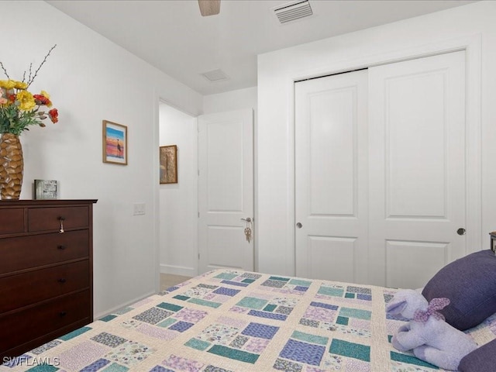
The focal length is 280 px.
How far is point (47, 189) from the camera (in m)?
2.104
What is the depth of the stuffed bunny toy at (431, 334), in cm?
91.7
